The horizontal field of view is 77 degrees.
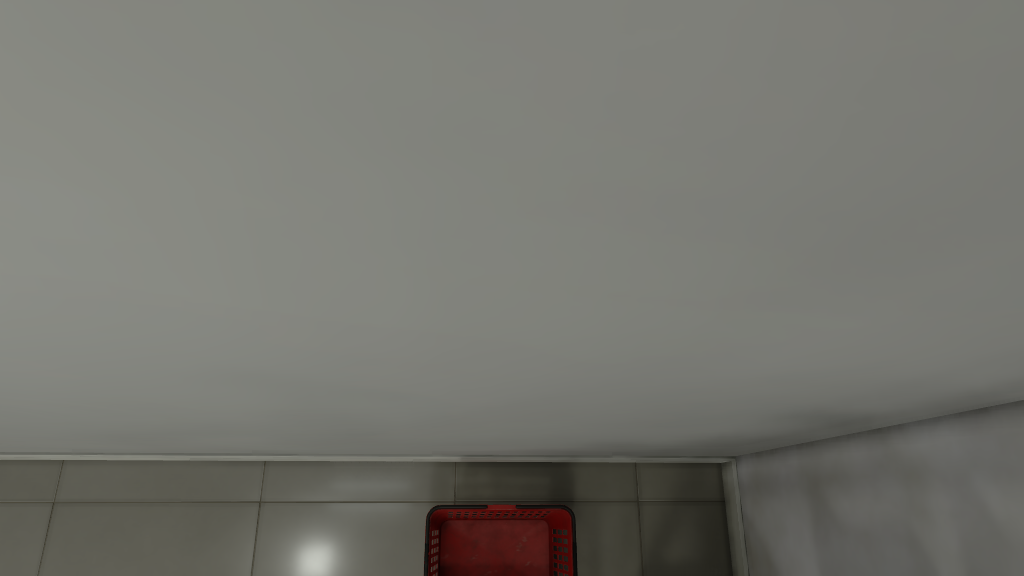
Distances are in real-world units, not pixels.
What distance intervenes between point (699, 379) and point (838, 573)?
100.1 centimetres

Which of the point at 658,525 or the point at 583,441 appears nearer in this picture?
the point at 583,441

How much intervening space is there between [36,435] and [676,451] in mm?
1665

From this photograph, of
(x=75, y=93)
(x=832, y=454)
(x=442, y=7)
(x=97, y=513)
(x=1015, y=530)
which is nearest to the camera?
(x=442, y=7)

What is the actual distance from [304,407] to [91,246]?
2.335 ft

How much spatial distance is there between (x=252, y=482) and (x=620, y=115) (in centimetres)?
203.8

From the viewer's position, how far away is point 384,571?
1.96 meters

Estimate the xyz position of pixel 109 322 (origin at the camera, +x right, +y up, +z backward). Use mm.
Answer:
(-387, -33, -615)

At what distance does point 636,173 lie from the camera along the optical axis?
349 mm

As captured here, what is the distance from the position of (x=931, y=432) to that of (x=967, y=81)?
1222 mm

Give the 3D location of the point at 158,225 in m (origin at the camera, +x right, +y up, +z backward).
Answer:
(-0.226, 0.040, -0.409)

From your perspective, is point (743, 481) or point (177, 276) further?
point (743, 481)

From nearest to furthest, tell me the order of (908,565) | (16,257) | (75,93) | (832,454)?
1. (75,93)
2. (16,257)
3. (908,565)
4. (832,454)

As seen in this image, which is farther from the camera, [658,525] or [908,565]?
[658,525]

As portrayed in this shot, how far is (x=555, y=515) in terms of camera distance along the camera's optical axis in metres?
1.95

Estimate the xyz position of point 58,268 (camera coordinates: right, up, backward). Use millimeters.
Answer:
(-340, 15, -480)

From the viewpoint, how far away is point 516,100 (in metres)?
0.29

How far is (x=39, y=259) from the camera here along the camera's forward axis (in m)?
0.46

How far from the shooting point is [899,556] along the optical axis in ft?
4.37

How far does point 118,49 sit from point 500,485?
1.98 meters

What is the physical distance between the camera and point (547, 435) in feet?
4.99

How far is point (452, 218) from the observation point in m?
0.40

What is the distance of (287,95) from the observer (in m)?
0.28
